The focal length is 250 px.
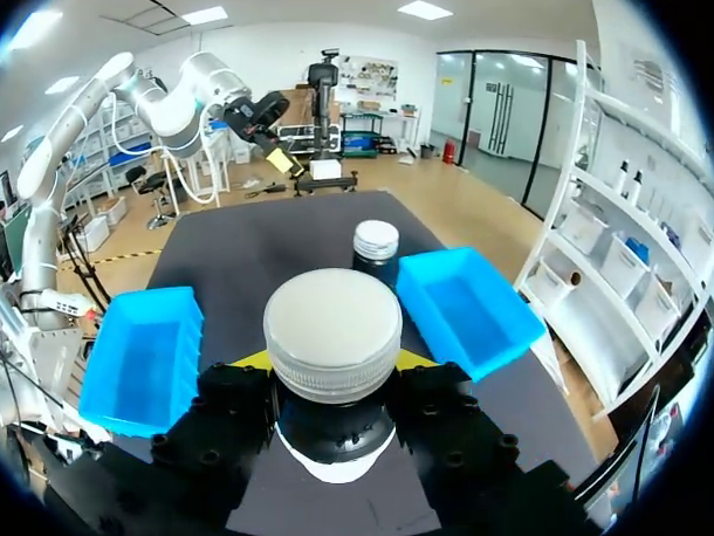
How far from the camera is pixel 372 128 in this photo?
12.751 ft

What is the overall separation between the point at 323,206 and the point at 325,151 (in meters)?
2.06

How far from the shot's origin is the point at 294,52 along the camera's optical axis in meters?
2.77

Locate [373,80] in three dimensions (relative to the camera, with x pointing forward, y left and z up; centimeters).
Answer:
(350.0, -34.9, 335.9)

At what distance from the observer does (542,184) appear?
8.259ft

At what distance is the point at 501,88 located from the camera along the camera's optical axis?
8.347ft

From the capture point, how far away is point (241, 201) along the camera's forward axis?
233.3 cm

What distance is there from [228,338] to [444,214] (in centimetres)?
247.1

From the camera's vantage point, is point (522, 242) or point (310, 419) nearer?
point (310, 419)

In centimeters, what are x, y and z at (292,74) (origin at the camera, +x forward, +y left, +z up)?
(302.5, 102.5, 316.2)

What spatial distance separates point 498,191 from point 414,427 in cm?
403.7

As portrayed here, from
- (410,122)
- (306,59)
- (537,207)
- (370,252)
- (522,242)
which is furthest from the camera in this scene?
(410,122)

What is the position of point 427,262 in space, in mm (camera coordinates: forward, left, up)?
(424, -124, 9)

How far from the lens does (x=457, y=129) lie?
3789 millimetres

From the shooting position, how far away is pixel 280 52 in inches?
106.08

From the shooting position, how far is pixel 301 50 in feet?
9.15

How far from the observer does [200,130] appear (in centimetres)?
36.0

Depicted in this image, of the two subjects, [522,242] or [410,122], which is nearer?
[522,242]

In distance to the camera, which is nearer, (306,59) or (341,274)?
(341,274)

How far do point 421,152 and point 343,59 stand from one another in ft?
7.32

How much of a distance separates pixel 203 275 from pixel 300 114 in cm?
383.2

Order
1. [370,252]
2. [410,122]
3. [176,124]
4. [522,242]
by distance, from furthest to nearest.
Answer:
[410,122] → [522,242] → [176,124] → [370,252]

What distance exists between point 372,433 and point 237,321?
1.078 feet
